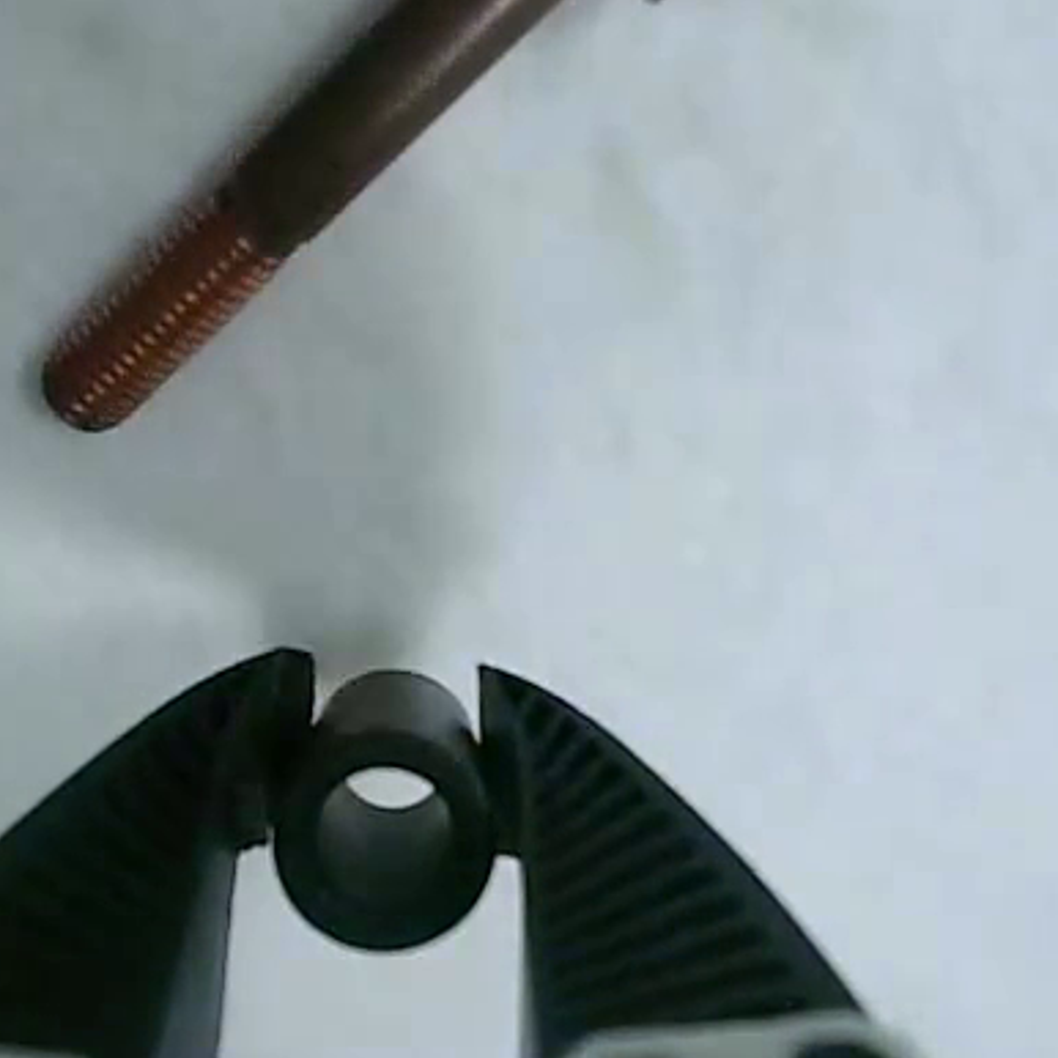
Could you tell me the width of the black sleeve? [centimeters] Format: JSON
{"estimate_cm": 2.1}
